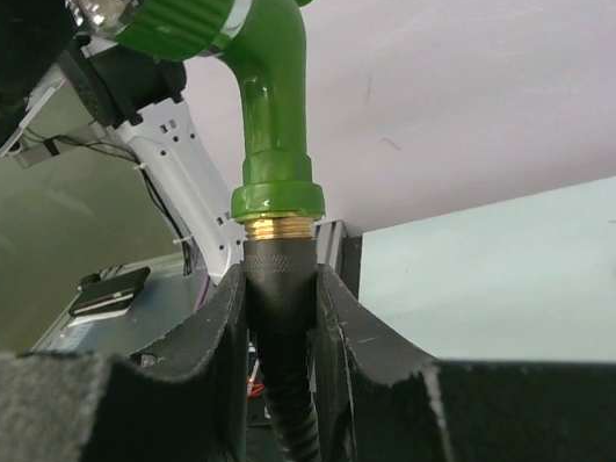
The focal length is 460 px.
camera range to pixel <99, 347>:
0.75 metres
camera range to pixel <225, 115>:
0.74 metres
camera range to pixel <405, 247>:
0.69 metres
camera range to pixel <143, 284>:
0.86 metres
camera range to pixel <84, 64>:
0.38 metres
